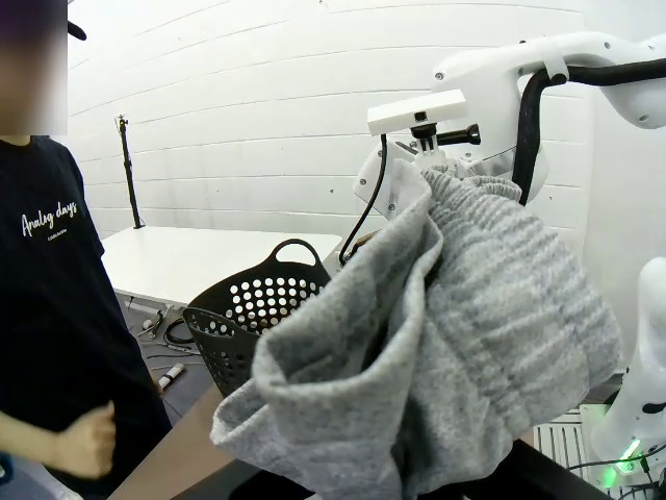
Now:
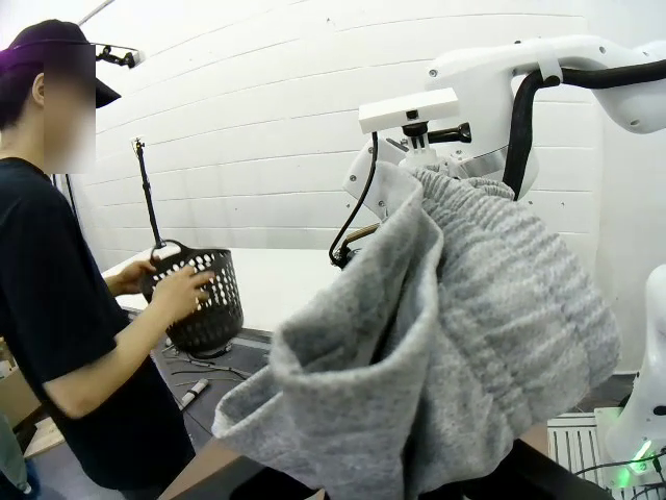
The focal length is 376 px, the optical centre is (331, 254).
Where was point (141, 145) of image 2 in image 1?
[124, 122]
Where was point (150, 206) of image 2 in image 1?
[130, 186]
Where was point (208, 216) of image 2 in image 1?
[189, 197]
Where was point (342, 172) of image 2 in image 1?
[327, 156]
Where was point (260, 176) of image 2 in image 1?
[243, 158]
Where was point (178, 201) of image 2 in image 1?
[159, 181]
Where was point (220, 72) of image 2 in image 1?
[207, 51]
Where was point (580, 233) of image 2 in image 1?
[566, 229]
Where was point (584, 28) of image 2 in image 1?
[580, 24]
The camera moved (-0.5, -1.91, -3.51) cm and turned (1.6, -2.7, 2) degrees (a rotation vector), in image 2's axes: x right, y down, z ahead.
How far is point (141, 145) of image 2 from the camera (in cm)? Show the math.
Same point in image 1: (124, 122)
Lens distortion: too large to triangulate
Depth ≈ 165.9 cm
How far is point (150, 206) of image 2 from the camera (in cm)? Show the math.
Same point in image 1: (130, 186)
Lens distortion: too large to triangulate
Depth ≈ 174.7 cm
